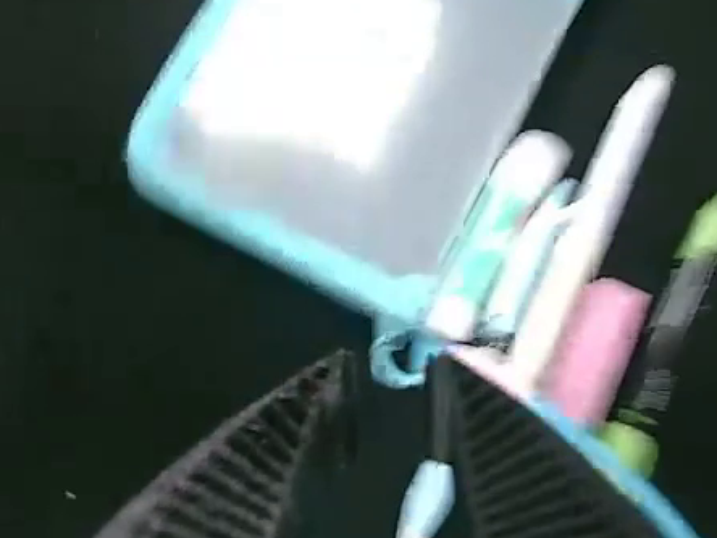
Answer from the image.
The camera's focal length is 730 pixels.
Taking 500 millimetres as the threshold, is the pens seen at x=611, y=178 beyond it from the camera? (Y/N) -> N
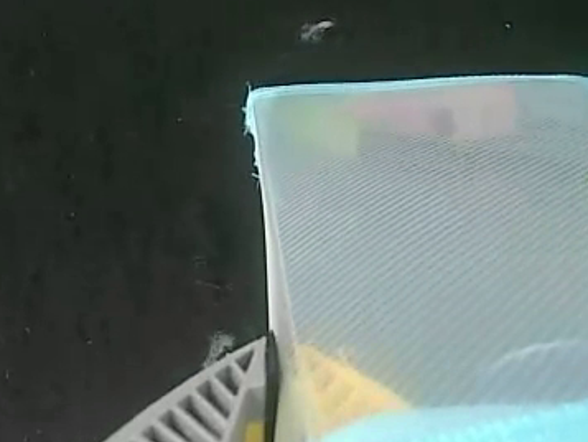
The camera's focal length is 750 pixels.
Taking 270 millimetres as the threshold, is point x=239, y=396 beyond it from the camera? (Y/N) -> N
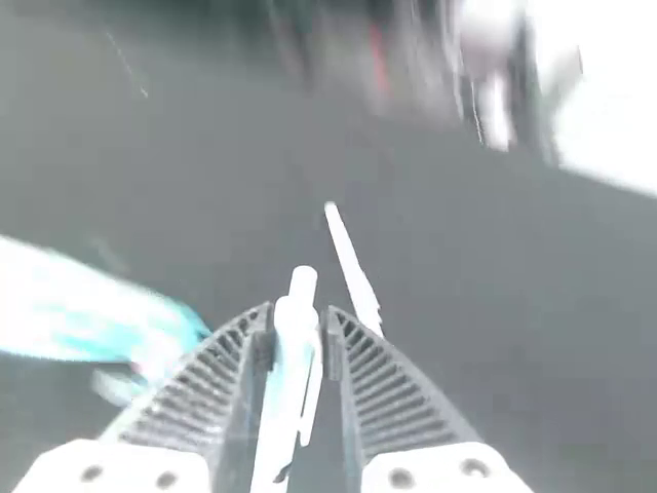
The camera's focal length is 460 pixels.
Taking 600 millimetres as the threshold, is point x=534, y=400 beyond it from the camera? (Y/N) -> N
